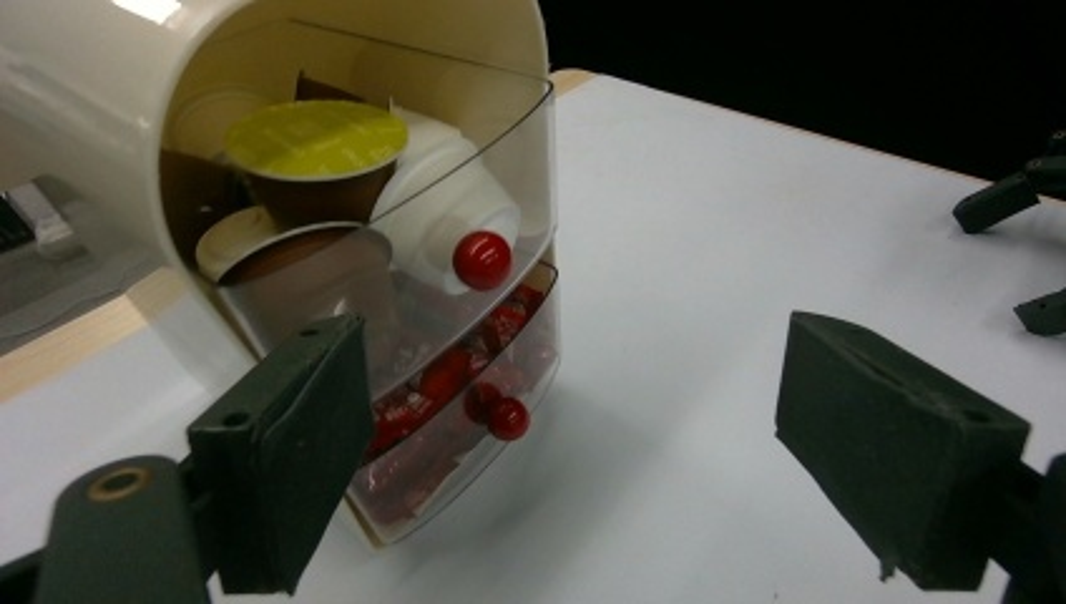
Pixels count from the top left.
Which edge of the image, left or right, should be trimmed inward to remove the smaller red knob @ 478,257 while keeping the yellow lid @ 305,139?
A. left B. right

B.

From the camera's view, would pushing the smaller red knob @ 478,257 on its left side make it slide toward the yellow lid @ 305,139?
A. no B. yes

A.

